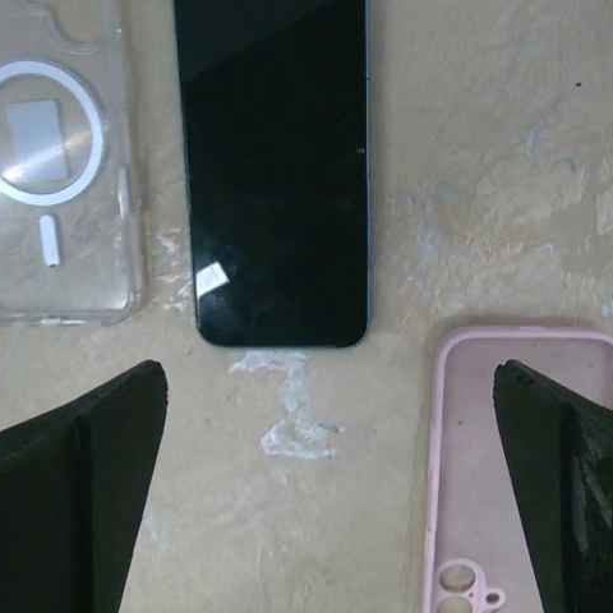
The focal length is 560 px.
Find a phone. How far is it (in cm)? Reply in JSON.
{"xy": [271, 51], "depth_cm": 20.3}
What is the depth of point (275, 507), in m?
0.247
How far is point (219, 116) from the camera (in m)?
0.209
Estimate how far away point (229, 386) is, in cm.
23.6
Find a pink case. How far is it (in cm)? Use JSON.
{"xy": [478, 567], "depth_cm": 24.7}
